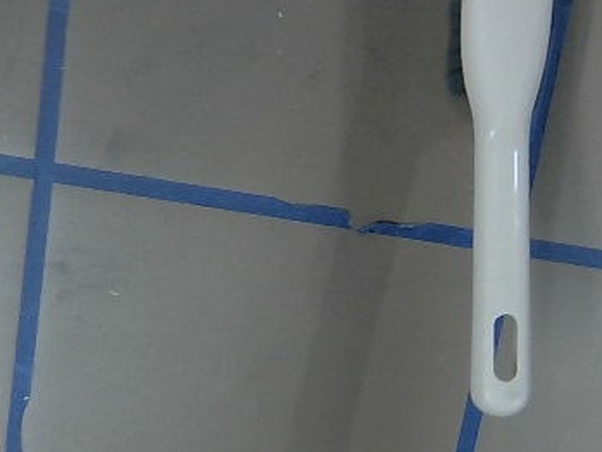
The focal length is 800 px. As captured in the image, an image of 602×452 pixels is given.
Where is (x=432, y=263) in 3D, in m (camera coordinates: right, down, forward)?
(0.067, 0.019, 0.410)

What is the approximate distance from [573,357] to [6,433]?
303mm

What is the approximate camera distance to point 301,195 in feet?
1.327

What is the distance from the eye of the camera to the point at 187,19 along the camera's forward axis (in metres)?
0.393

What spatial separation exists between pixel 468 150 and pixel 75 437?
0.253 metres

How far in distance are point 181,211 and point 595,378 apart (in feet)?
0.770

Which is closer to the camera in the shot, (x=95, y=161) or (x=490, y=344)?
(x=490, y=344)

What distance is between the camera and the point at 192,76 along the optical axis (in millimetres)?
396

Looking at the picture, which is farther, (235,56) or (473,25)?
(235,56)

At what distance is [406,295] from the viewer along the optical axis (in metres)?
0.412

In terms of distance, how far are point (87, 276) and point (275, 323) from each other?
0.098m

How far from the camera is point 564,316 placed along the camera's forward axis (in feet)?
1.358

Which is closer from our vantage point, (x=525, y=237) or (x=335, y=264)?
(x=525, y=237)

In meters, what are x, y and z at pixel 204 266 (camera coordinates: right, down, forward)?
(-0.049, 0.021, 0.409)

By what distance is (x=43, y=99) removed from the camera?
1.303 ft

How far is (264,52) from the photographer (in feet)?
1.297

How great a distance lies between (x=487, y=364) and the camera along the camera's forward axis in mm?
328

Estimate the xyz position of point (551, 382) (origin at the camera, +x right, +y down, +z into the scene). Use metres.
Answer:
(0.133, 0.083, 0.419)

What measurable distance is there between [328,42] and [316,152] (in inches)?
2.08

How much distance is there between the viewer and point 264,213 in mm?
405

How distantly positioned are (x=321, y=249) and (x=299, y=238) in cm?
1.3
